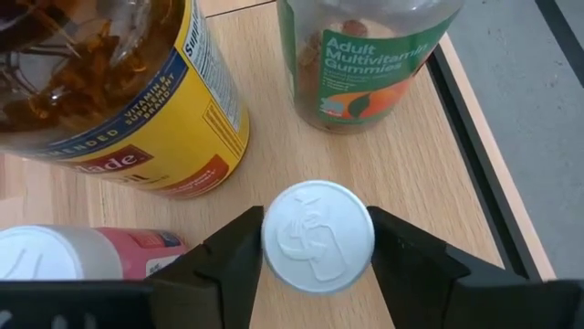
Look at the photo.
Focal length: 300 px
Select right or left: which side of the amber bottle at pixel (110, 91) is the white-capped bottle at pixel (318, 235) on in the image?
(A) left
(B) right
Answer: (B) right
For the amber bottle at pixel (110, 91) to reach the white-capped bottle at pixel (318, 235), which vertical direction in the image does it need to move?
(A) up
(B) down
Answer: (B) down
